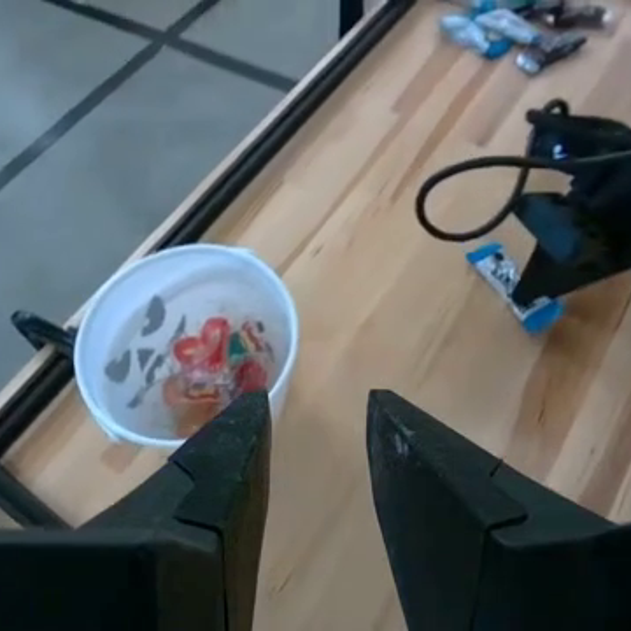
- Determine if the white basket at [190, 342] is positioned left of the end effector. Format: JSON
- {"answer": true}
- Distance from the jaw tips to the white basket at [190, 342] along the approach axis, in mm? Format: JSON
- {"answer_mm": 313}
